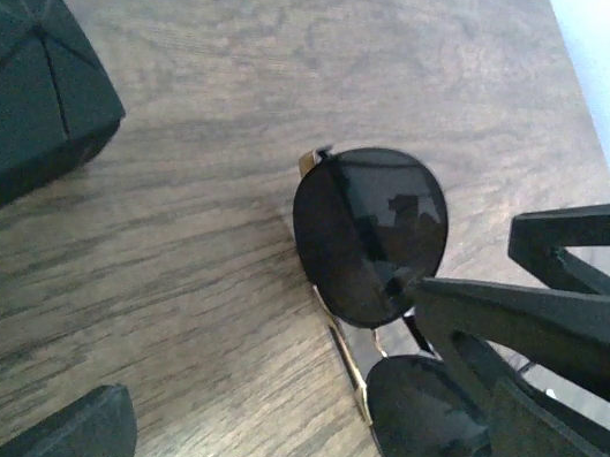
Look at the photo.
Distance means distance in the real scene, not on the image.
what is distance between the point at (281,40) and the point at (167,406) -> 14.8 cm
Estimate the camera's range to the point at (603,126). -> 53.7 cm
What's the additional depth of the point at (281,40) compared with the point at (30,210)? -> 7.9 cm
At what distance from the camera does the point at (167,406) appear? -> 12.2 cm
